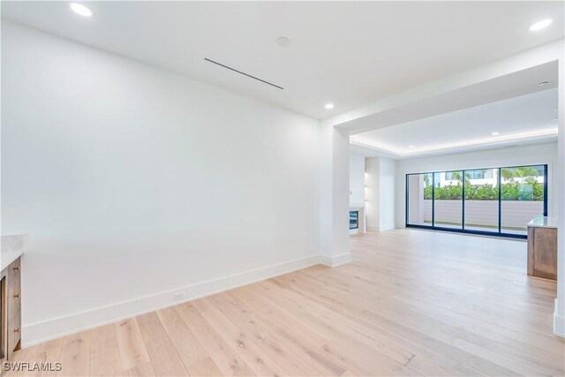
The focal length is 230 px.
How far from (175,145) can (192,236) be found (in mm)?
1146

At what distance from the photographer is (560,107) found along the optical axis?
7.41 ft

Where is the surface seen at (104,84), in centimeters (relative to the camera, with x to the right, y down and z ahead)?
(-185, -108, 243)

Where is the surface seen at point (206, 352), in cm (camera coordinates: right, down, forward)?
(-65, 139, 198)

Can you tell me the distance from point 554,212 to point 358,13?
8.09 metres

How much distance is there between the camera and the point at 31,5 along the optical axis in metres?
1.88

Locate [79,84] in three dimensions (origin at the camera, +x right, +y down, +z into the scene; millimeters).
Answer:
(-1998, -1027, 2311)

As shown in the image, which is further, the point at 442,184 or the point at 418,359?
the point at 442,184

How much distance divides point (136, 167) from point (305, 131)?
2790 millimetres

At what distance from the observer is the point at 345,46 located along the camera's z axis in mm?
2348

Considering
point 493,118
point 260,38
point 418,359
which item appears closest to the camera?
point 418,359

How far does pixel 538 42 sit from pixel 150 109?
13.3ft

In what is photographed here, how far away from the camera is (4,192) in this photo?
199 centimetres

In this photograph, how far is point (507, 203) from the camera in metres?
7.31

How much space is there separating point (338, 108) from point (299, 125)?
73 centimetres

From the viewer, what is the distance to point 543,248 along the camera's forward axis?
3.76 meters

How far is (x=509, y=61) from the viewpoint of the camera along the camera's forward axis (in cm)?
248

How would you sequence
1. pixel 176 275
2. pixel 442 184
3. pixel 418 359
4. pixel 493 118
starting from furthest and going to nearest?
pixel 442 184, pixel 493 118, pixel 176 275, pixel 418 359

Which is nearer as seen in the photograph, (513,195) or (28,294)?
(28,294)

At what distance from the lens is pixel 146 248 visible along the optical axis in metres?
2.64

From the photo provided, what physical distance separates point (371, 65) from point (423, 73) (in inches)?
27.7

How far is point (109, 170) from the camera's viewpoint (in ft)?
8.00
